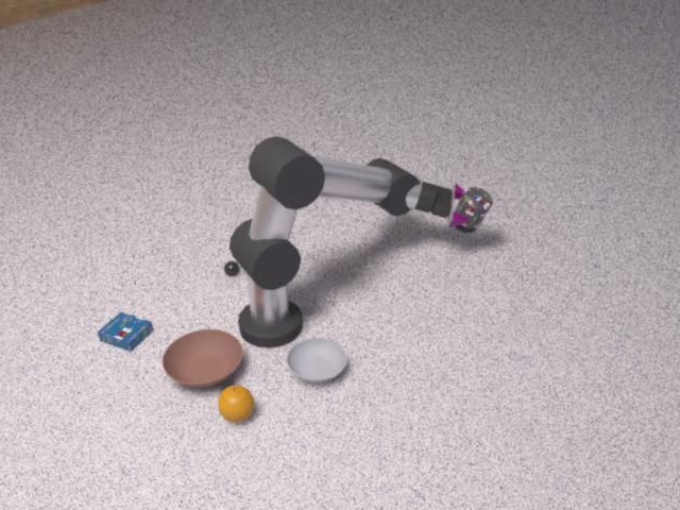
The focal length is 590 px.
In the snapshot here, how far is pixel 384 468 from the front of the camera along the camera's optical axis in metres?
0.974

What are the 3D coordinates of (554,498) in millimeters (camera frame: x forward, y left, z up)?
(931, -329, -376)

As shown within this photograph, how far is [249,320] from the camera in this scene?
4.070 feet

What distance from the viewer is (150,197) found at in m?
1.808

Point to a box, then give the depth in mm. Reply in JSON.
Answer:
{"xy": [125, 332], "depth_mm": 1219}

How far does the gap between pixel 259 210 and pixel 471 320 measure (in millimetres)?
525

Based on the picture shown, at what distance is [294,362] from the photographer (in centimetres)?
116.7

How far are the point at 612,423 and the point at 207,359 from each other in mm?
757

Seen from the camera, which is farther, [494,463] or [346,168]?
[346,168]

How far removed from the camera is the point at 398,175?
53.46 inches

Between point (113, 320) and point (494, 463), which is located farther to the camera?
point (113, 320)

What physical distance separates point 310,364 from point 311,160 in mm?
405

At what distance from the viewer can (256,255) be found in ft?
3.597

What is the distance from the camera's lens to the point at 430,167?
1.964 metres

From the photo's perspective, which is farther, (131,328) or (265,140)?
(131,328)

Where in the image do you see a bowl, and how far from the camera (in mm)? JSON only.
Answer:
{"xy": [202, 357], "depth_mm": 1188}

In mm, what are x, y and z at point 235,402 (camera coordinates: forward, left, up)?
(1019, 183, -257)

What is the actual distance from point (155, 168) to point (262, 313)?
1012 mm

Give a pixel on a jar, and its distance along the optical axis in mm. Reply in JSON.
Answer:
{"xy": [473, 208], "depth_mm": 1388}

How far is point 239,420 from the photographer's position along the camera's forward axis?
1029 mm
